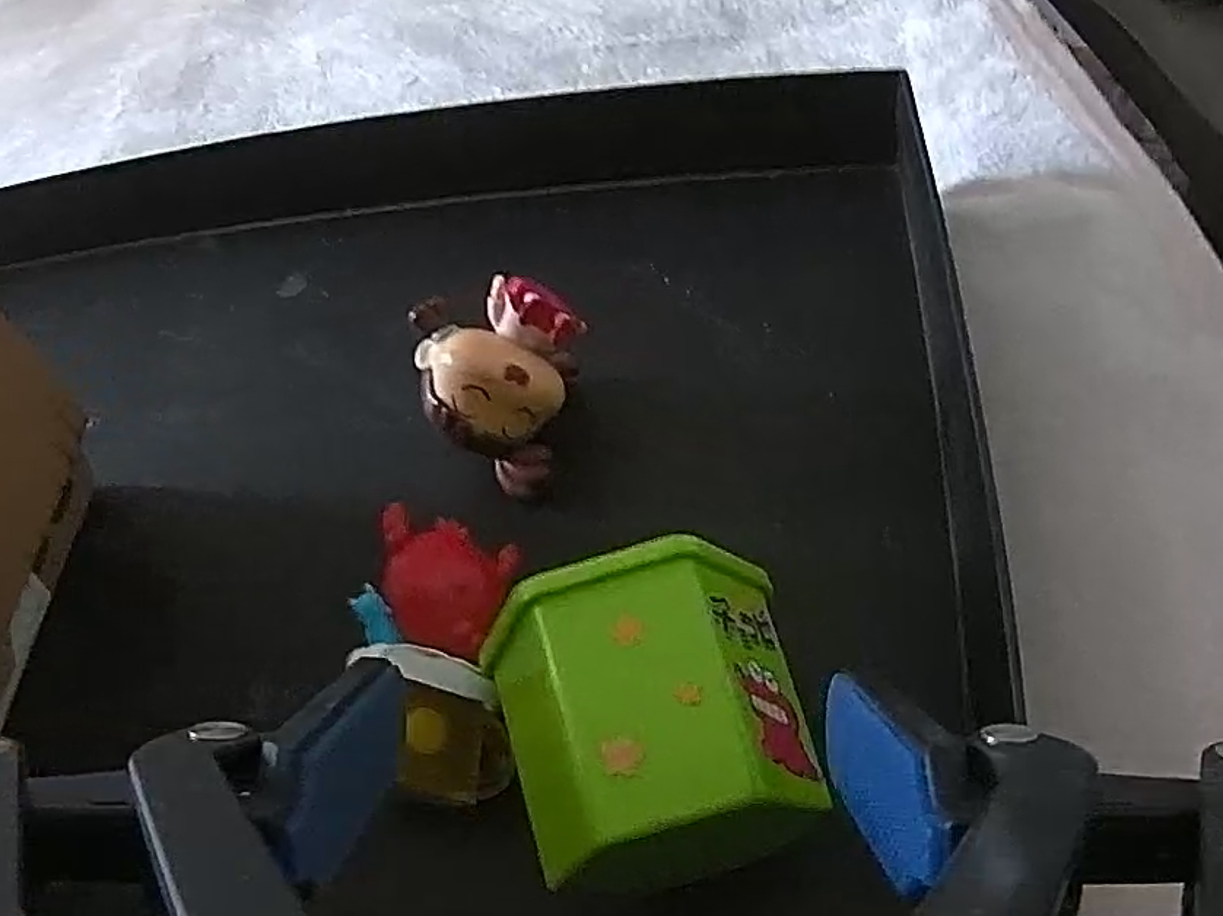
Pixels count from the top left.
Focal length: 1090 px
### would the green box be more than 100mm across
No.

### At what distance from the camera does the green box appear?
162mm, roughly.

